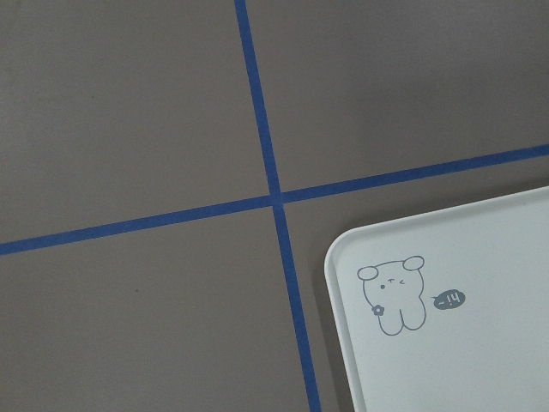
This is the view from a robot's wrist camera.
the spot at x=189, y=105 depth from viewpoint (metres) = 0.354
measured depth of the spot at x=404, y=232 (metres) = 0.349
the spot at x=138, y=53 camera distance (metres) = 0.356
the spot at x=238, y=285 z-depth (metres) = 0.346
the spot at x=142, y=19 depth (metres) = 0.358
true distance the spot at x=335, y=195 to the spot at x=138, y=53 (metres) = 0.217
measured distance the spot at x=142, y=19 to the spot at x=189, y=105 (metres) = 0.089
the spot at x=335, y=195 depth (metres) = 0.353
